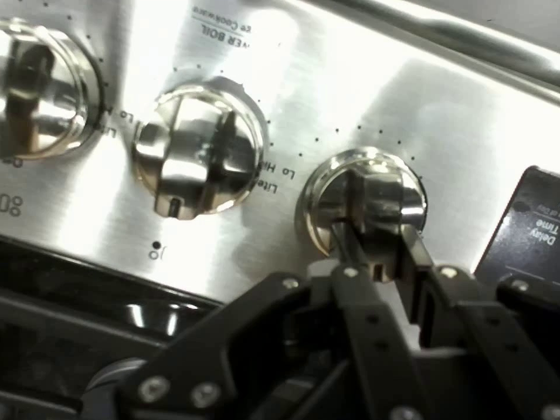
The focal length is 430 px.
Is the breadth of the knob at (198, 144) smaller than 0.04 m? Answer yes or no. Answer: No
